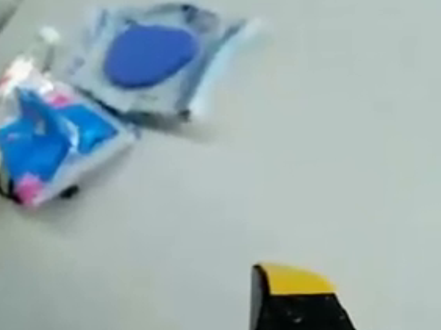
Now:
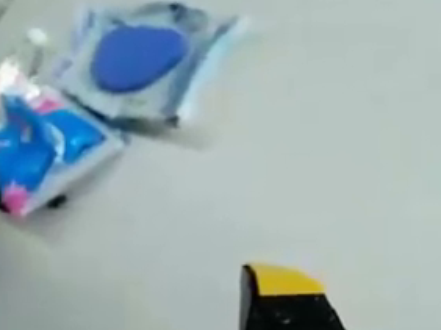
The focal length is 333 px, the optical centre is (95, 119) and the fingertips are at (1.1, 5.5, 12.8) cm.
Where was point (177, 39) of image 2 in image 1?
[188, 39]
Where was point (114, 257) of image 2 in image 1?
[125, 248]
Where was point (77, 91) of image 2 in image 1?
[90, 86]
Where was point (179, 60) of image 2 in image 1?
[189, 59]
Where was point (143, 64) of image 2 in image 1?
[155, 63]
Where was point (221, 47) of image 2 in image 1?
[231, 48]
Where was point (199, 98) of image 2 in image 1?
[210, 95]
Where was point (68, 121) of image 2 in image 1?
[81, 115]
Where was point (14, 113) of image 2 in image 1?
[28, 106]
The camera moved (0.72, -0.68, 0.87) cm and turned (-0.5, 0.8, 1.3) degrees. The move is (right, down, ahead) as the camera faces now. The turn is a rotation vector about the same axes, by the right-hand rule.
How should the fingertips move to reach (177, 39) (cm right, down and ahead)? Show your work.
In image 1: (188, 39)
Lens distortion: small
Without the rotation = (188, 39) rotated by (0.5, -0.8, -1.3) degrees = (181, 34)
Shift in y = 34 − 39 = -5 px, too small to triangulate
Depth ≈ 26.8 cm
Right of the camera ≈ 6.9 cm
Down from the camera ≈ -6.7 cm
Offset = (right, down, depth) − fingertips = (6.9, -6.7, 26.8) − (1.1, 5.5, 12.8) = (5.8, -12.2, 14.0) cm
Between the fingers? no
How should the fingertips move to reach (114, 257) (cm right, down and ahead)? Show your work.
In image 1: (125, 248)
Lens distortion: too large to triangulate
Depth ≈ 21.6 cm
Right of the camera ≈ 1.3 cm
Down from the camera ≈ 9.6 cm
Offset = (right, down, depth) − fingertips = (1.3, 9.6, 21.6) − (1.1, 5.5, 12.8) = (0.2, 4.1, 8.8) cm
Between the fingers? no
